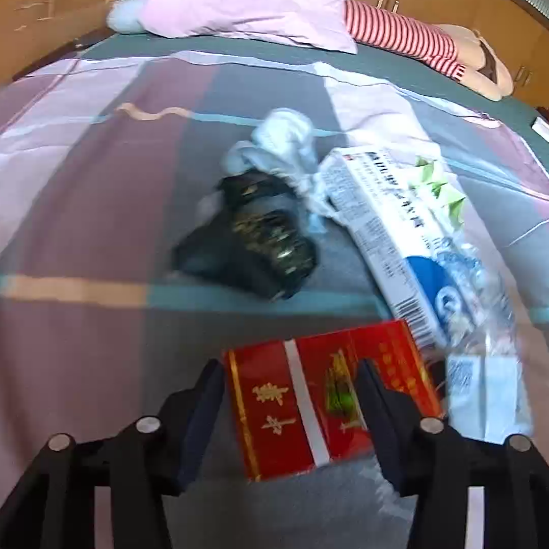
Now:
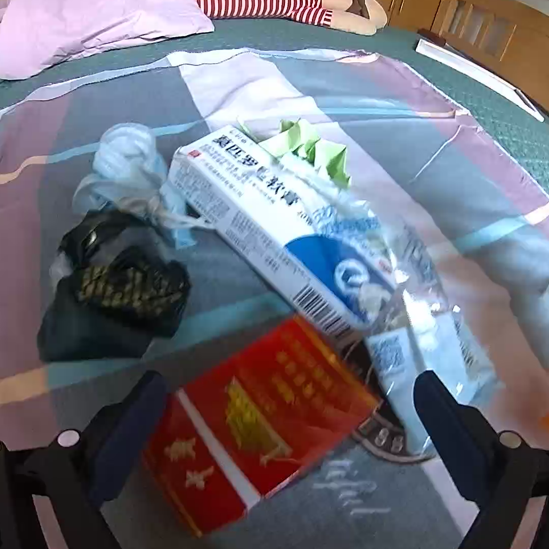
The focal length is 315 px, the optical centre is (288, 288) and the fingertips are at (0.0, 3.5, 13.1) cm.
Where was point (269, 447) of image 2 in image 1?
[351, 418]
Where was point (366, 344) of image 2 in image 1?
[445, 361]
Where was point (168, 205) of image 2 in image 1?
[316, 190]
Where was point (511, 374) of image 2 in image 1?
[544, 437]
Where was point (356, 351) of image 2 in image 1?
[435, 366]
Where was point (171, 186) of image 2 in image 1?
[322, 176]
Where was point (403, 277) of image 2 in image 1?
[488, 317]
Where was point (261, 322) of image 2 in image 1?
[362, 316]
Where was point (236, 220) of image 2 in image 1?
[370, 224]
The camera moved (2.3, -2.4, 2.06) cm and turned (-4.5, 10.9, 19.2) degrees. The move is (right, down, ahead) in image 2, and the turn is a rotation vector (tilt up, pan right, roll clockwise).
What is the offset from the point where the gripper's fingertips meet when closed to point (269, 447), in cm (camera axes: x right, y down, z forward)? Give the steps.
In image 1: (351, 418)
Lens distortion: too large to triangulate
Estimated depth ≈ 10.6 cm
Right of the camera ≈ -0.7 cm
Down from the camera ≈ 5.9 cm
Offset = (right, down, depth) - fingertips = (-0.7, 5.9, 10.6) - (0.0, 3.5, 13.1) = (-0.7, 2.4, -2.5) cm
Between the fingers? maybe
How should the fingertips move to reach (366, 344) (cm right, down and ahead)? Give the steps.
In image 1: (445, 361)
Lens distortion: significant, but it mostly cancels in the depth
Without the rotation = (445, 361) rotated by (4.5, -10.9, -19.2) degrees = (386, 290)
Disparity in y = 290 - 344 = -54 px
Pixels from centre = 290 - 288 = 2 px
Depth = (focal length * move down - pixels from centre * move ahead) / disparity = (315 * (-2.4) - 2 * 2.06) / (-54) = (-756 - 4.12) / (-54) = -760.12 / (-54) = 14.1 cm
Right of the camera = (x - centre x) * depth / focal length = (366 - 288) * 14.1 / 315 = 3.5 cm
Down from the camera = (y - centre y) * depth / focal length = (344 - 288) * 14.1 / 315 = 2.5 cm
Offset = (right, down, depth) - fingertips = (3.5, 2.5, 14.1) - (0.0, 3.5, 13.1) = (3.5, -1.0, 1.0) cm
Between the fingers? maybe
